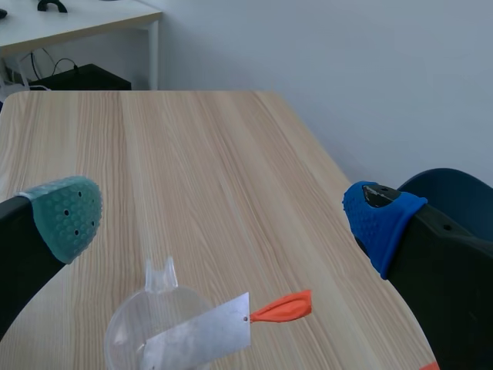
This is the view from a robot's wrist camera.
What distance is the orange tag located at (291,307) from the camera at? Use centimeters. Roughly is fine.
Maybe 21 cm.
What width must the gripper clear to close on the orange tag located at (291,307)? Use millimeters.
Looks like 16 mm.
